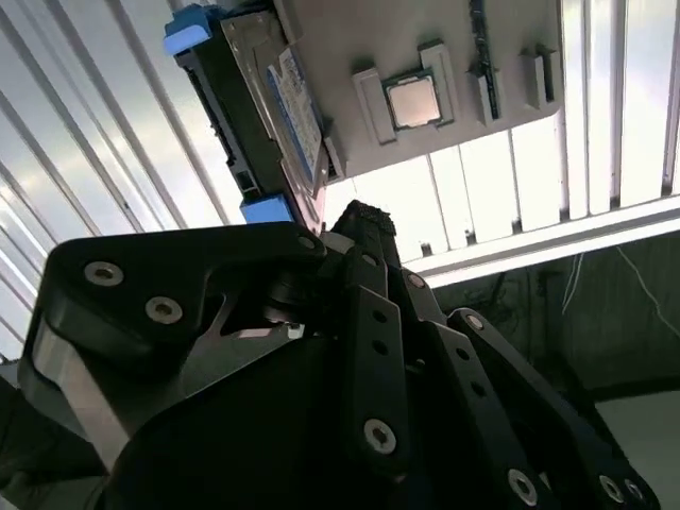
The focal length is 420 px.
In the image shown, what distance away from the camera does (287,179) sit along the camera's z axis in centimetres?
18.2

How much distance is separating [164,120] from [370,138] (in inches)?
6.29

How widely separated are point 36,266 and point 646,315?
1739mm

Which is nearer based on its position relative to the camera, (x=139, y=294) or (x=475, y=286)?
(x=139, y=294)

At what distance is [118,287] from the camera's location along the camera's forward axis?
0.072 meters

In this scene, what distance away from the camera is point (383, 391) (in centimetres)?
7.2

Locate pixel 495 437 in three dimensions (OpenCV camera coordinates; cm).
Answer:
(2.7, 3.2, 7.3)

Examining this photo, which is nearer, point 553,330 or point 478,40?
point 478,40

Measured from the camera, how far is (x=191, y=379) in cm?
7.4

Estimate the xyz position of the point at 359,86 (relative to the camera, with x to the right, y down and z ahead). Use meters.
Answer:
(0.015, -0.114, 0.289)

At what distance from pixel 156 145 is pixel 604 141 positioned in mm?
351

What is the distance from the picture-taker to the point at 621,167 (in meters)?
0.333

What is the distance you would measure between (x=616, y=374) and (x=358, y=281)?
6.218 ft

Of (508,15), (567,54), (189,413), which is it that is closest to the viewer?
(189,413)

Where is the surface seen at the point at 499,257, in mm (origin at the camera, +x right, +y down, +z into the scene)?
(146, 4, 381)

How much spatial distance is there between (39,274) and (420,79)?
1.294ft

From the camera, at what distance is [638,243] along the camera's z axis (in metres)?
1.320

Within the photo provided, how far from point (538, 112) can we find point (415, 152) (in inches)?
3.59

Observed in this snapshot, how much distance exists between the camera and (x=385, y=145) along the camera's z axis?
0.311 meters

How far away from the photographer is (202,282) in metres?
0.083

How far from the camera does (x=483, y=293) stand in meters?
1.417

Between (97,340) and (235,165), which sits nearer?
(97,340)

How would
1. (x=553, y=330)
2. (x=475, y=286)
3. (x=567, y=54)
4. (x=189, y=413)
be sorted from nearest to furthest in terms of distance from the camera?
(x=189, y=413), (x=567, y=54), (x=475, y=286), (x=553, y=330)
